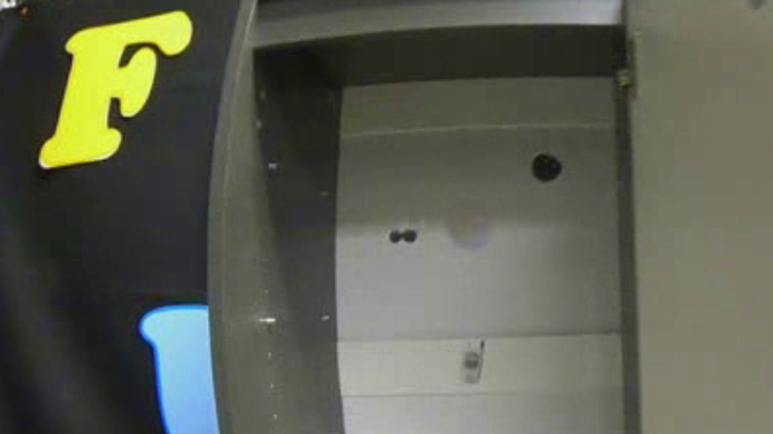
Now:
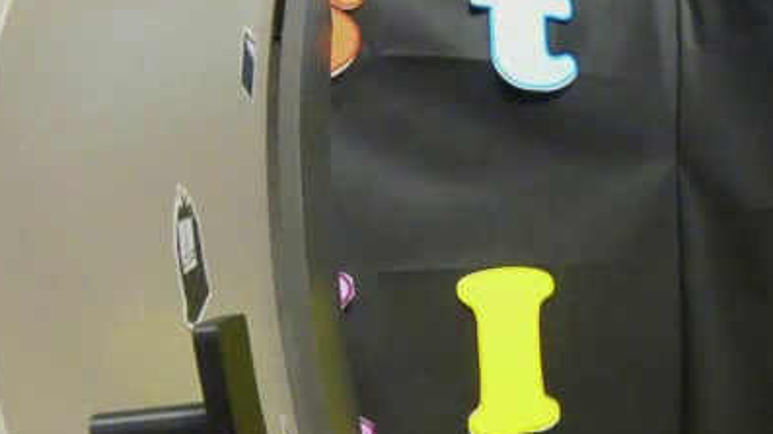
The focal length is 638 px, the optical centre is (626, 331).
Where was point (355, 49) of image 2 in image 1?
hidden
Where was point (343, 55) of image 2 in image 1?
hidden
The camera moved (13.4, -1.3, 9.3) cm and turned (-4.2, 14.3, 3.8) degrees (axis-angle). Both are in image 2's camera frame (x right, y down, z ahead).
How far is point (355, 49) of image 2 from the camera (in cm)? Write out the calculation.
In image 1: hidden, so can't triangulate
Depth: about 84.7 cm
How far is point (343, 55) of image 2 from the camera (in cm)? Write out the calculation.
In image 1: hidden, so can't triangulate
Depth: about 84.0 cm
